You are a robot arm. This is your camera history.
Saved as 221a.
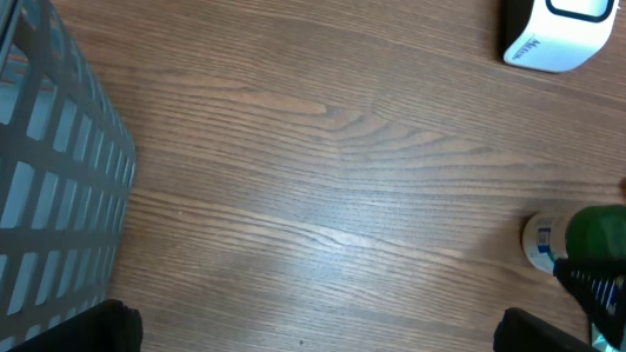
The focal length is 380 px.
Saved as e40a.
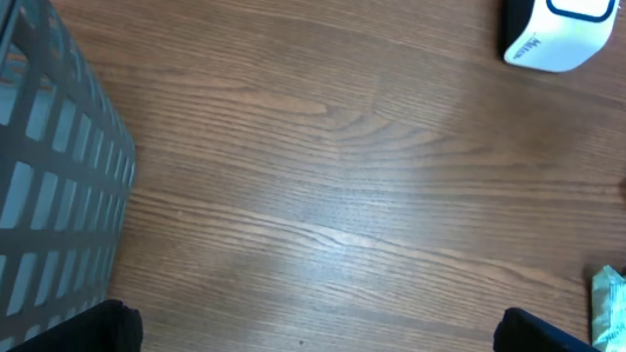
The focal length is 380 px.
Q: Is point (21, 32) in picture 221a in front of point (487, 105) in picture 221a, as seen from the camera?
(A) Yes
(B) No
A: (A) Yes
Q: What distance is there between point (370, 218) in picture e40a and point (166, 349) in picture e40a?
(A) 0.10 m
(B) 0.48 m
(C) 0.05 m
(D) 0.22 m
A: (D) 0.22 m
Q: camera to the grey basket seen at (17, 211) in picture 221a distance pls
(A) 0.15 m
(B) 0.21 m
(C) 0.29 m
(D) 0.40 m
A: (A) 0.15 m
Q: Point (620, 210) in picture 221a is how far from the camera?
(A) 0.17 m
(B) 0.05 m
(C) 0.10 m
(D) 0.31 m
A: (D) 0.31 m
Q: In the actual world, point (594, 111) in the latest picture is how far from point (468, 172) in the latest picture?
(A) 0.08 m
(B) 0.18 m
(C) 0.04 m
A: (B) 0.18 m
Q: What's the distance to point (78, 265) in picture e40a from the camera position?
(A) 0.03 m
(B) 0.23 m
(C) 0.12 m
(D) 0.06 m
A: (B) 0.23 m
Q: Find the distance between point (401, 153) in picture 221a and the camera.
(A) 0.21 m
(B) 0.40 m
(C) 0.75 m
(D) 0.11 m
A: (B) 0.40 m
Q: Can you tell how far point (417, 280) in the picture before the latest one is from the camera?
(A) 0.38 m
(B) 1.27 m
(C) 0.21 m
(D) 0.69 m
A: (A) 0.38 m
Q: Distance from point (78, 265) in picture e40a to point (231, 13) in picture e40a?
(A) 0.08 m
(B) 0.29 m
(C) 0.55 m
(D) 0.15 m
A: (B) 0.29 m
